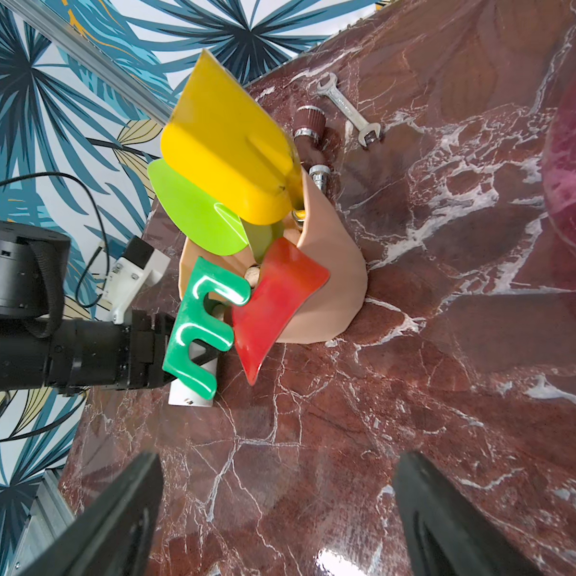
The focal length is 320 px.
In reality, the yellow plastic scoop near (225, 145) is 2.3 inches wide.
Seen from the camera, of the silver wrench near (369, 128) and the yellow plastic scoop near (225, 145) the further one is the silver wrench.
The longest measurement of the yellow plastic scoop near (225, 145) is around 3.3 inches.
